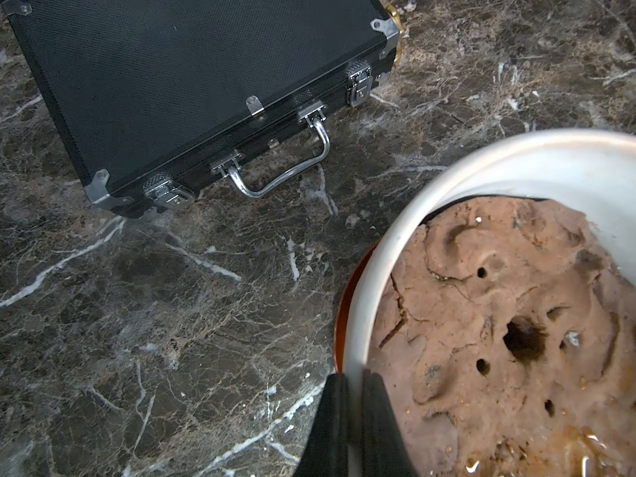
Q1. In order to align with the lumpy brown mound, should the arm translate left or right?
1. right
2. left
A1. 1.

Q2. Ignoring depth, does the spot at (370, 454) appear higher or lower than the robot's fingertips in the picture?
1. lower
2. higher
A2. 1.

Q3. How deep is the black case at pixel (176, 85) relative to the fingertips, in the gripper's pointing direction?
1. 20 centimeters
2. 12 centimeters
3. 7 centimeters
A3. 1.

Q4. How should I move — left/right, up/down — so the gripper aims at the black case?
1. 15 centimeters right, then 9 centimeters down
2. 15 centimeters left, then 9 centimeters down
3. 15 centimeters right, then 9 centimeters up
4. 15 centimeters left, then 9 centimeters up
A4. 4.

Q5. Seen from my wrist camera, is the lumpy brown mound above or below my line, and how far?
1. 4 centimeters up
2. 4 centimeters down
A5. 2.

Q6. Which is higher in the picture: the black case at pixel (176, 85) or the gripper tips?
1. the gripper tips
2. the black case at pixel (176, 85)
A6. 2.

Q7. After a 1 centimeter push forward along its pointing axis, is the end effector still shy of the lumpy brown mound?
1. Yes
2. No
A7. 1.

